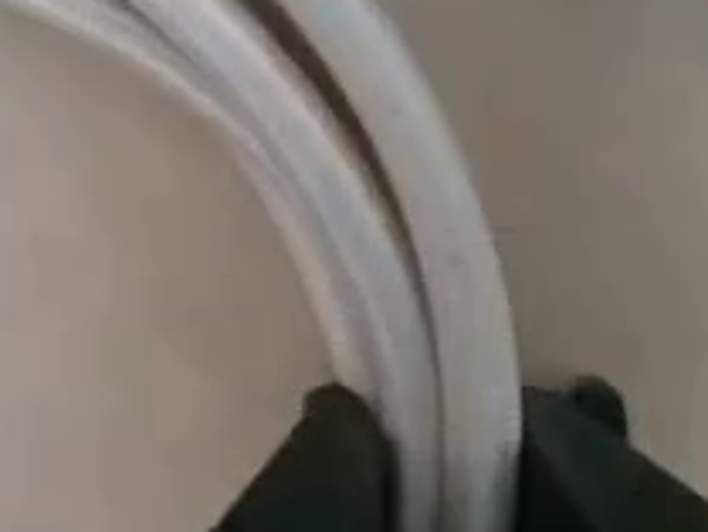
Does the spot at [69, 282] fall at a range of less than 0.2 m from the camera? Write 1 for yes and 0 for no.
1
In the actual world, the spot at [408, 489] is how far from the spot at [330, 255]?
0.020 m
Could you estimate how far the spot at [408, 489] is from the camera?
0.090 m
Check: the spot at [42, 18] nearer than 0.05 m to camera? Write 1 for yes and 0 for no.
0
What's the distance from my viewpoint to the spot at [313, 113]?
0.083 m
Can you tell how far the spot at [69, 469] is from the camera?
0.101 m
